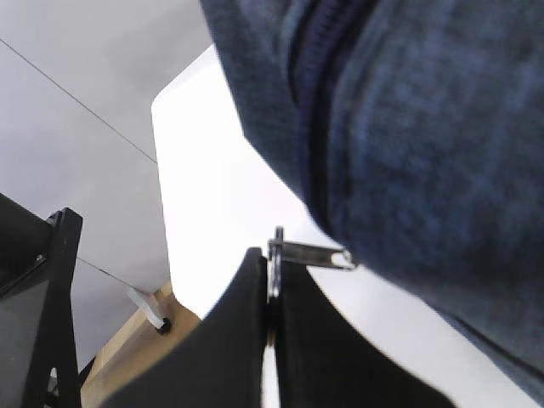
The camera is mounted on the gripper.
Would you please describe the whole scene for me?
A piece of dark blue fabric lies on a white table, with black gripper parts and a shiny metal piece in front of it. A grey floor is visible beyond the table, along with something brown near the lower left.
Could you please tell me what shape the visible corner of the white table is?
Rounded
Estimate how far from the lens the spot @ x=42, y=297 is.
The z-distance from the camera to the spot @ x=42, y=297 is 41.5 centimeters.
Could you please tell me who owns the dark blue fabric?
I can't tell from the photo.
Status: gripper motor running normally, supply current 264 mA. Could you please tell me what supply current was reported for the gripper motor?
The reported supply current is 264 mA.
